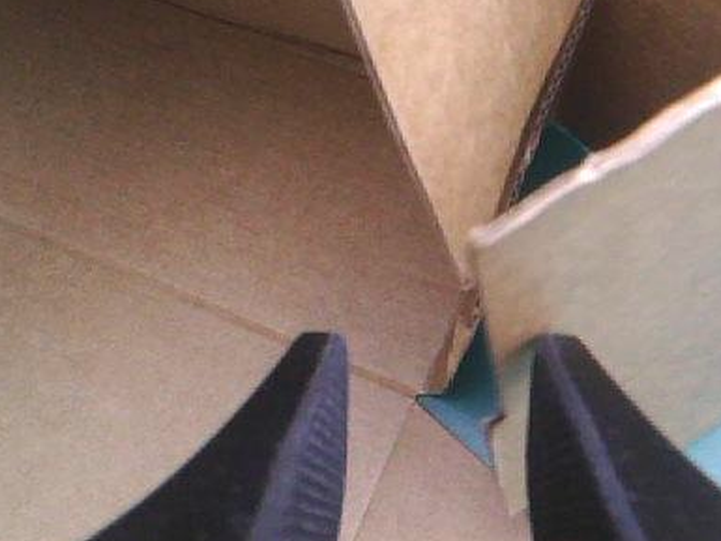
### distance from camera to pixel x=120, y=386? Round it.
about 29 cm

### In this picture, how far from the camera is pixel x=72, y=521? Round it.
about 28 cm

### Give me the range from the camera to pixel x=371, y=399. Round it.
about 28 cm

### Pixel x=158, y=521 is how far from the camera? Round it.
about 8 cm

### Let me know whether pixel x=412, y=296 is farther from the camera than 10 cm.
yes

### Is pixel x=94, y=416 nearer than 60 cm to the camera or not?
yes

